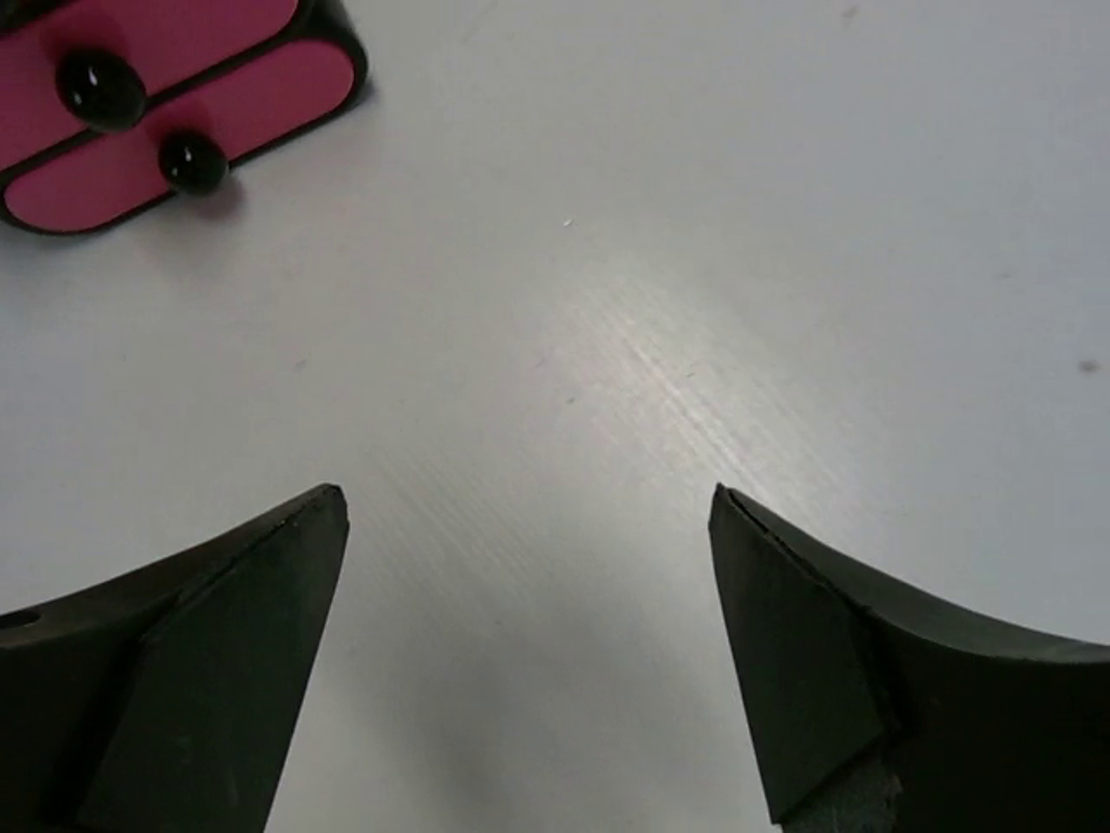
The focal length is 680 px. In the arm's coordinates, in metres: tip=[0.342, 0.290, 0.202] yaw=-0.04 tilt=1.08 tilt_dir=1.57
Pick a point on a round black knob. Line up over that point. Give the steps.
Round black knob: at (99, 84)
Going straight down, the gripper lands at: (569, 531)
Error right in the image ≈ -0.177 m
Error up in the image ≈ 0.167 m
Image right, in the arm's axes = (cos(yaw), sin(yaw)) = (cos(-0.04), sin(-0.04)) = (0.999, -0.040)
Image up, in the arm's axes = (-sin(yaw), cos(yaw)) = (0.040, 0.999)
Move = error right × image right + error up × image up = -0.177 × (0.999, -0.040) + 0.167 × (0.040, 0.999) = (-0.170, 0.174) m
Goal = tip + move = (0.342, 0.290) + (-0.170, 0.174) = (0.172, 0.464) m
Distance to move = √((-0.170)² + 0.174²) = 0.243 m
Lined up to begin with (within 0.02 m)? 0.243 ≥ 0.02, so no
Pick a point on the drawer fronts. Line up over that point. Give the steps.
Drawer fronts: at (156, 70)
Going straight down, the gripper lands at: (569, 531)
Error right in the image ≈ -0.168 m
Error up in the image ≈ 0.186 m
Image right, in the arm's axes = (cos(yaw), sin(yaw)) = (cos(-0.04), sin(-0.04)) = (0.999, -0.040)
Image up, in the arm's axes = (-sin(yaw), cos(yaw)) = (0.040, 0.999)
Move = error right × image right + error up × image up = -0.168 × (0.999, -0.040) + 0.186 × (0.040, 0.999) = (-0.160, 0.193) m
Goal = tip + move = (0.342, 0.290) + (-0.160, 0.193) = (0.182, 0.483) m
Distance to move = √((-0.160)² + 0.193²) = 0.251 m
Lined up to begin with (within 0.02 m)? 0.251 ≥ 0.02, so no
